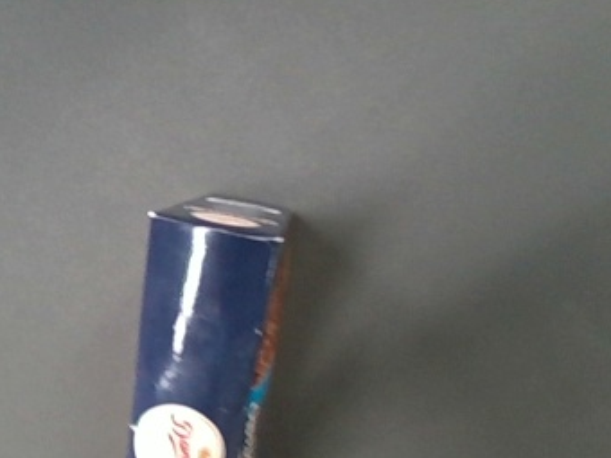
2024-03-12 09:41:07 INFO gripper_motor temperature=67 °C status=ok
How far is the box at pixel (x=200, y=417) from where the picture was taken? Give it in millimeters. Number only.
216
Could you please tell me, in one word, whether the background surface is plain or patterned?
Plain
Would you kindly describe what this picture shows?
A glossy dark blue box with a round white logo lies on a plain grey surface, partly cut off by the bottom edge of the picture.
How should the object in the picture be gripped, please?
Gently, by its opposite sides
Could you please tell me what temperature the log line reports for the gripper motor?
67 °C
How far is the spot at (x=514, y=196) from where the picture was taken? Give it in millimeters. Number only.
332
